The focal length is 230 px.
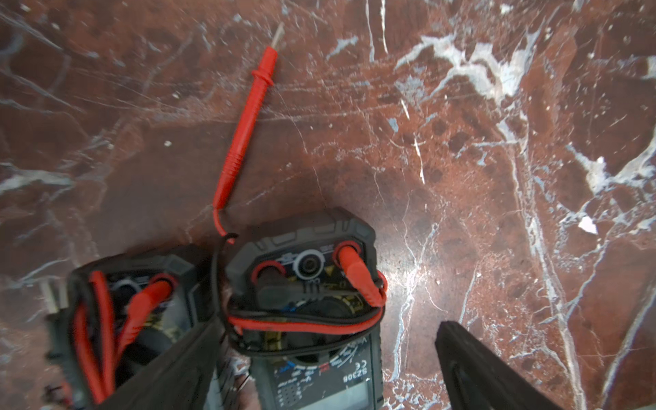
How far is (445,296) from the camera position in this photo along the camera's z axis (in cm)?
15.9

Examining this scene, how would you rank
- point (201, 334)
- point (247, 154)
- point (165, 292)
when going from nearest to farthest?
point (201, 334)
point (165, 292)
point (247, 154)

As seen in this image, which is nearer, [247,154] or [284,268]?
[284,268]

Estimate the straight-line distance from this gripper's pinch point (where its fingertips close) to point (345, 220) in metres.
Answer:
0.045

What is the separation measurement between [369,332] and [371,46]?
149 mm

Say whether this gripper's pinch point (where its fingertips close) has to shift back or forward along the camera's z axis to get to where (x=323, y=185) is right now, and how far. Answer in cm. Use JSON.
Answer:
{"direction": "forward", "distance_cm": 4.8}

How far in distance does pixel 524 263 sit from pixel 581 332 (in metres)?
0.073

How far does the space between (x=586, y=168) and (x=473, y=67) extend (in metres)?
0.107

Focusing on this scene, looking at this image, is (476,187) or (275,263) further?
(476,187)

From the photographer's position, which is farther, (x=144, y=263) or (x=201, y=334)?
(x=144, y=263)

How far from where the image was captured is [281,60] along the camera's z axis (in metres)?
0.134

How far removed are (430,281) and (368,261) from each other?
7.7cm

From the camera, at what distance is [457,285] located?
15.9 cm

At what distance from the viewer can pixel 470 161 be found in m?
0.151

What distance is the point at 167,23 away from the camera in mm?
127

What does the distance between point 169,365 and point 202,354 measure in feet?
0.056

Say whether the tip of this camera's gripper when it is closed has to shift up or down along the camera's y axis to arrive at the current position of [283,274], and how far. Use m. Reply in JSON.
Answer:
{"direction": "up", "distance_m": 0.023}

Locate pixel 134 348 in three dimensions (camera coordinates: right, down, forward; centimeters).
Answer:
(-9.1, 6.5, 10.9)

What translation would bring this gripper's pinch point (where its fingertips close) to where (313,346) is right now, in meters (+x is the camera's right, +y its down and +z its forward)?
(-0.006, 0.010, 0.009)

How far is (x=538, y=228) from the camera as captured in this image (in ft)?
0.527

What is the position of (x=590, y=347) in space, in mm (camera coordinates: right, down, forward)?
(201, 102, 174)

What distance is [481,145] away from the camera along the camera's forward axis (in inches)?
5.94

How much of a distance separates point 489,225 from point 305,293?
14.0 centimetres

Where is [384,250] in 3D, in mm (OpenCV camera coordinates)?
(38, 28, 151)

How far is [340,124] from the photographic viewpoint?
141 mm

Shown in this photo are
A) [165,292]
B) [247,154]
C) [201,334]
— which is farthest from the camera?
[247,154]

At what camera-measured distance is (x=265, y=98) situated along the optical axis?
0.135 m
